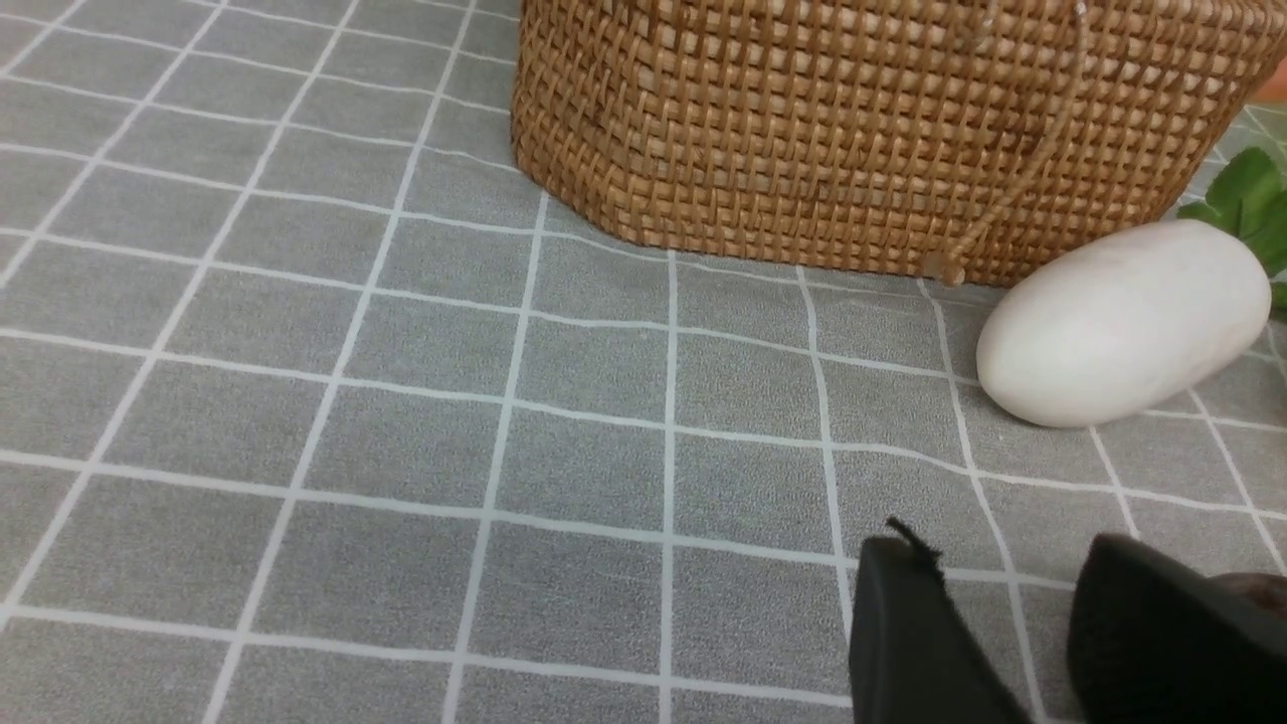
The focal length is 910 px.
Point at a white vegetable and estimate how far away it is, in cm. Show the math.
Pixel: (1122, 322)
Edges: (1080, 247), (1162, 402)
Span in pixels = √((1162 - 1080)² + (402 - 247)²) = 175 px
True span ≈ 5.6 cm
Distance = focal length · true span / span in pixels = 910 · 5.6 / 175 = 29.1 cm
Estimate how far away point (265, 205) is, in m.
0.302
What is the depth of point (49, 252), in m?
0.270
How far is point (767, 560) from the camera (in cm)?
24.5
